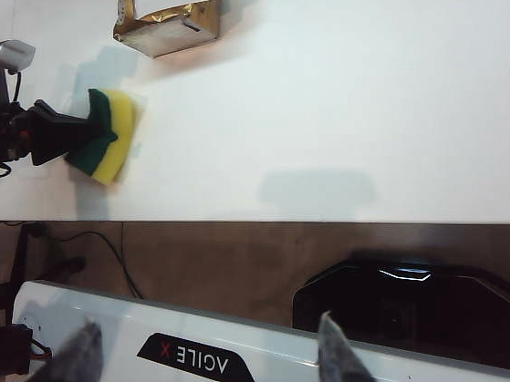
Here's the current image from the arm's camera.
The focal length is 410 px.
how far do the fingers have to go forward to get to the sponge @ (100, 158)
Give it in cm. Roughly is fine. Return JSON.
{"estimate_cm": 34}
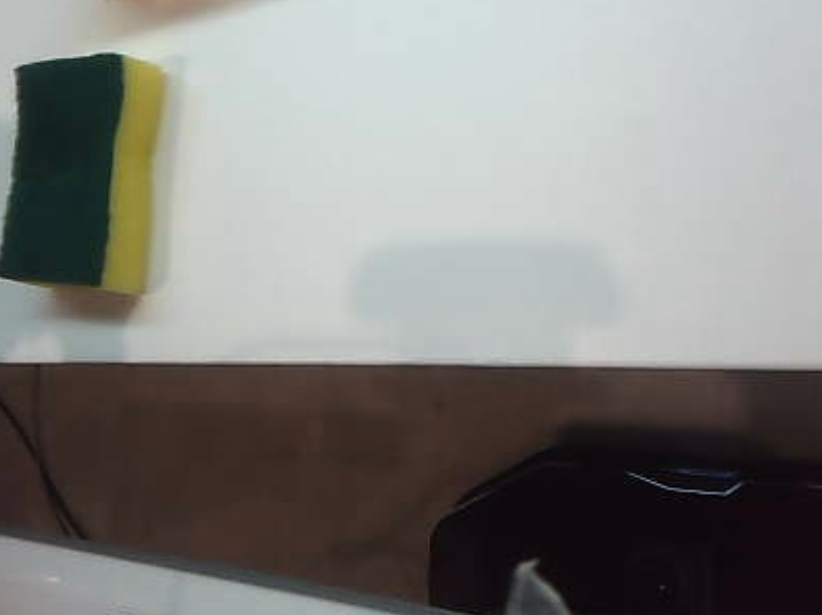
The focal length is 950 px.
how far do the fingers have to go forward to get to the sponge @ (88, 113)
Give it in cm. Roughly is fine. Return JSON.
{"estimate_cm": 31}
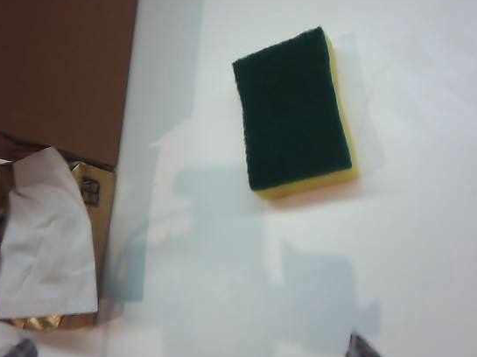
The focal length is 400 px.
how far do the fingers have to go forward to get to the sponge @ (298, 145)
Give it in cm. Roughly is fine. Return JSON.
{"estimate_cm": 18}
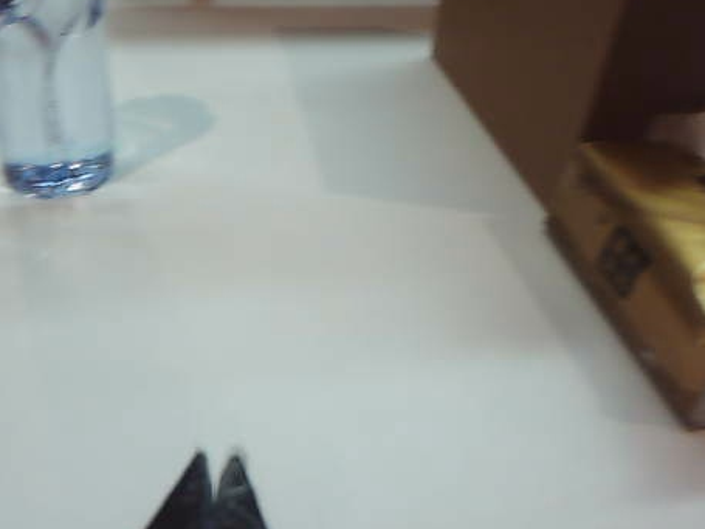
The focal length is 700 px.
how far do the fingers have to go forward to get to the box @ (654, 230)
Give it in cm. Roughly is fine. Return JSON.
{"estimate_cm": 20}
